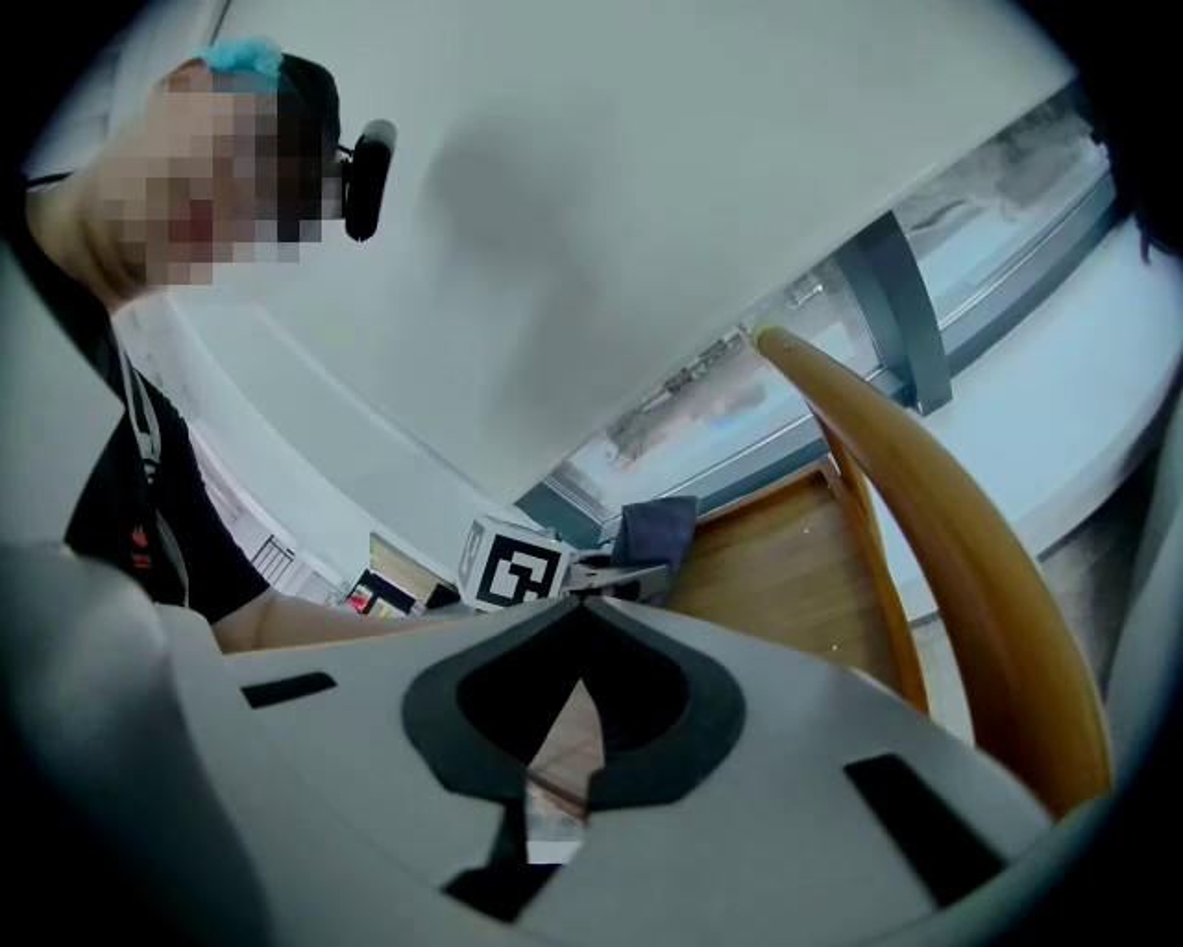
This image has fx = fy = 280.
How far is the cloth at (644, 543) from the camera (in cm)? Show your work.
Physical span ≈ 7.5 cm
Endpoints: (617, 537), (685, 554)
Apparent span = √((685 − 617)² + (554 − 537)²) = 70 px
Depth = focal length × physical span ÷ apparent span = 280 × 7.5 ÷ 70 = 30.0 cm
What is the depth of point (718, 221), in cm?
24.0
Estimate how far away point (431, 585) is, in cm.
68.4
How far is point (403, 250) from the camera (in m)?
0.34
